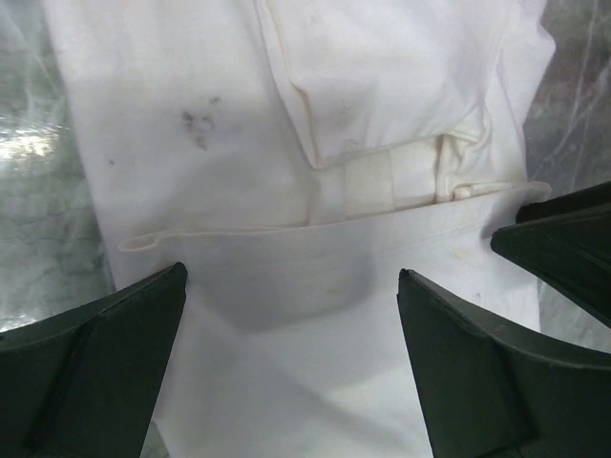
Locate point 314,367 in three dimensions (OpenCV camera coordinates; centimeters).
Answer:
(0.5, 6.6, 18.1)

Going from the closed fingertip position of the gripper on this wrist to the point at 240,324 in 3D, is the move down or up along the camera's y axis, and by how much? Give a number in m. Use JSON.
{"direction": "down", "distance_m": 0.024}

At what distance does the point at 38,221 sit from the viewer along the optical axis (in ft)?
0.430

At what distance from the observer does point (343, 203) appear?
0.177m

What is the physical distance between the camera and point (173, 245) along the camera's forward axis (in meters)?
0.147

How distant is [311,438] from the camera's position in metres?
0.183

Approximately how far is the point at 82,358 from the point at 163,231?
0.071 m

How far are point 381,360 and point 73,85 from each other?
0.595 feet

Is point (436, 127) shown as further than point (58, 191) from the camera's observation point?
Yes

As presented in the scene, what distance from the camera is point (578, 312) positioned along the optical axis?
1.029ft

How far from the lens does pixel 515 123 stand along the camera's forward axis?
220mm

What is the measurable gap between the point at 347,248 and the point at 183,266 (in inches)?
2.94

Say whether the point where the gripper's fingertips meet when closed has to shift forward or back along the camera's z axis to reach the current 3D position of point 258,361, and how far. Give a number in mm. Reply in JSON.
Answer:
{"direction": "forward", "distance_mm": 21}

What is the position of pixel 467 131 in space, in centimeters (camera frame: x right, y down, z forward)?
(8.3, -5.1, 18.9)

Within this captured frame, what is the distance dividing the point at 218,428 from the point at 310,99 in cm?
14.8

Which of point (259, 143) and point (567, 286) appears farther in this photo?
point (567, 286)

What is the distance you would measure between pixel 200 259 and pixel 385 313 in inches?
3.88

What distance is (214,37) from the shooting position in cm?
14.7

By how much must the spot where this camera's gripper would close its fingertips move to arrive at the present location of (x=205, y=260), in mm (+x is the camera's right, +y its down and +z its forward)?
(-35, -5, 5)

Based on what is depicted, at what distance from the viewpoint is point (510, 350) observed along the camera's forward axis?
0.071 metres

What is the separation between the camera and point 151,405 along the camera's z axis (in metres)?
0.120

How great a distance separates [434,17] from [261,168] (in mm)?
97

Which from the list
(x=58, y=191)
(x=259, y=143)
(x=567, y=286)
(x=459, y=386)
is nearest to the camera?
(x=459, y=386)

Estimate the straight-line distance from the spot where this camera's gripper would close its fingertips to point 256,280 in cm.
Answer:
2.1

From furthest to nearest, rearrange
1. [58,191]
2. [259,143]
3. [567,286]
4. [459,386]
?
[567,286] → [259,143] → [58,191] → [459,386]

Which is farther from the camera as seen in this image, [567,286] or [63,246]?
[567,286]

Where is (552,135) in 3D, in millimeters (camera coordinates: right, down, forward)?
(172, -66, 256)
